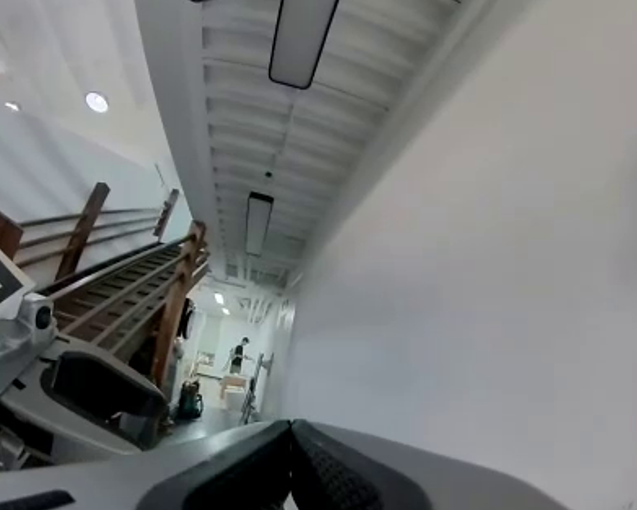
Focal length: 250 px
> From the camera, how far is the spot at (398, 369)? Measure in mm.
~709 mm
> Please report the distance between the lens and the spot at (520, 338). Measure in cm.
~38.4 cm
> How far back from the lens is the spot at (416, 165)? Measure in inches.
~37.9 in
